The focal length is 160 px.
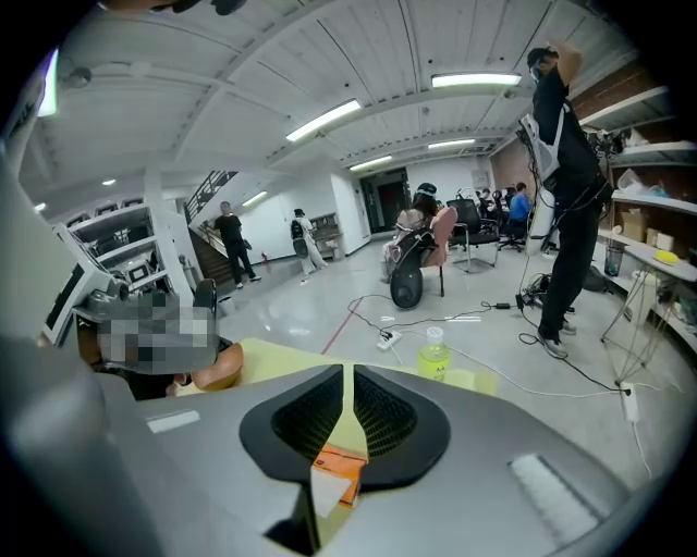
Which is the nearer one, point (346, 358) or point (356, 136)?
point (346, 358)

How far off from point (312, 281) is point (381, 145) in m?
4.062

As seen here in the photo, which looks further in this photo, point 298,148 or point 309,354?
point 298,148

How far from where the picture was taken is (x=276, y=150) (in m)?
2.780

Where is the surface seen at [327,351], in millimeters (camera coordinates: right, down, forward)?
(-163, 517, 1208)

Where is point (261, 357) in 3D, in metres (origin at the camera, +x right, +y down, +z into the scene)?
(-0.365, 0.307, 0.616)

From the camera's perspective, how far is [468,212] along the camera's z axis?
1.968 metres

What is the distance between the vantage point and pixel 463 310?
124.5 centimetres

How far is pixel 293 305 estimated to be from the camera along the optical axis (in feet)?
7.281

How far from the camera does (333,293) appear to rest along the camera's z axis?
229.5 cm

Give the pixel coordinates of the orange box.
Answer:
[338,467]

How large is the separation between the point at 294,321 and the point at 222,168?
3207 millimetres

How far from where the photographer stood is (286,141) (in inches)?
101.90

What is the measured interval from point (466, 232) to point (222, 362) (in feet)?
8.194

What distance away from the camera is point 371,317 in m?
1.520

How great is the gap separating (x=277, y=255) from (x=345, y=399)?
5821mm

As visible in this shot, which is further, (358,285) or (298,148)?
(298,148)

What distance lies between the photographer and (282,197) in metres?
4.565
